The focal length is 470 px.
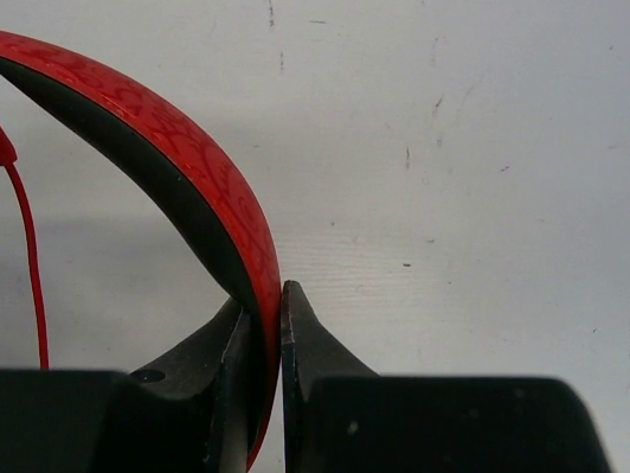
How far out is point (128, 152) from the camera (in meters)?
0.10

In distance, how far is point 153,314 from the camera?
26.6 cm

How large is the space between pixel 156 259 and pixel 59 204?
69 millimetres

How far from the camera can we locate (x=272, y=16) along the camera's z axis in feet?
1.02

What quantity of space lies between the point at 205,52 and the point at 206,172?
227mm

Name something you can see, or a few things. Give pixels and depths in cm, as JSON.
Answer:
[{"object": "glossy red curved headband", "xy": [148, 127], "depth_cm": 10.2}]

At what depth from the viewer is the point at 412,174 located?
0.979 ft

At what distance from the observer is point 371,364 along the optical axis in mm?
272

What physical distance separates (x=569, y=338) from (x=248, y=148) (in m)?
0.23

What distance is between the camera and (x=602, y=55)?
1.079 ft

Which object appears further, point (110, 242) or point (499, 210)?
point (499, 210)

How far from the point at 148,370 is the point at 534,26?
1.153ft

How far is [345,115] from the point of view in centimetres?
30.2

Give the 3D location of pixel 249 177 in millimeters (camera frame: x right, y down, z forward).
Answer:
(-41, -37, 288)

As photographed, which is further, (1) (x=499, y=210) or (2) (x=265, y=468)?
(1) (x=499, y=210)

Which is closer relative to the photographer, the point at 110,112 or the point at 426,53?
the point at 110,112

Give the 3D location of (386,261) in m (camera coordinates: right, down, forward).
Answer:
(0.043, 0.015, 0.285)

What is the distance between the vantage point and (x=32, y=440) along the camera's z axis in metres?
0.03
